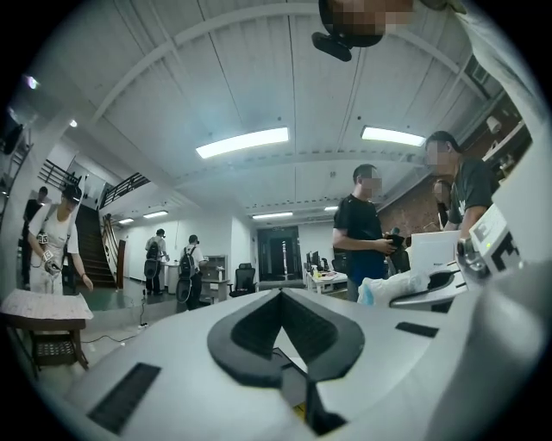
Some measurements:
In the depth comparison of the surface at x=272, y=261 and the surface at x=202, y=202, the closer one is the surface at x=202, y=202.
In the depth comparison of the surface at x=226, y=223 and the surface at x=273, y=119, the closer one is the surface at x=273, y=119.
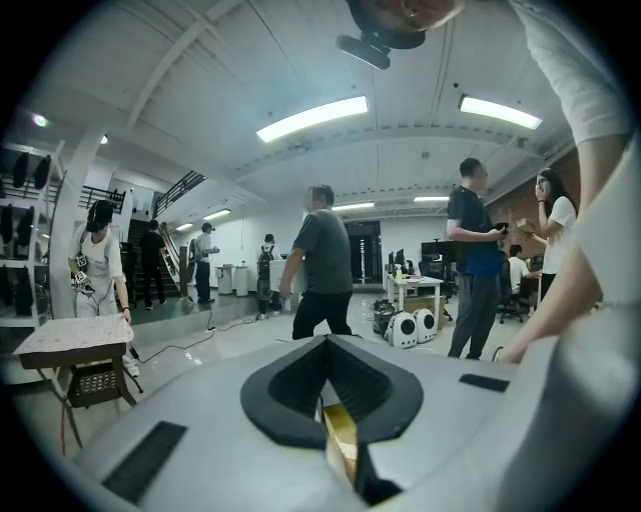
In the depth comparison of the surface at x=403, y=183 and the surface at x=383, y=314, the closer one is the surface at x=383, y=314.
In the depth comparison of the surface at x=367, y=182 and the surface at x=198, y=206, the closer one is the surface at x=367, y=182.
